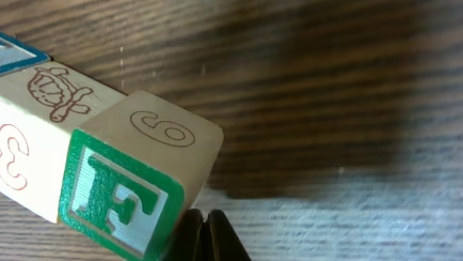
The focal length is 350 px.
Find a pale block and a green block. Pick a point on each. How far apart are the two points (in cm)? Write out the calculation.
Pale block: pixel (35, 103), depth ≈ 8.7 cm
Green block: pixel (121, 198), depth ≈ 8.0 cm
Gap in the image plane ≈ 3.2 cm
Depth gap = 8.7 - 8.0 = 0.7 cm
Total distance = sqrt(gap in the image plane^2 + depth gap^2) = sqrt(3.2^2 + 0.7^2) = 3.3 cm
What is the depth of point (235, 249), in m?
0.070
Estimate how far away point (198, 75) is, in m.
0.096
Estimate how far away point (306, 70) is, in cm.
8.6
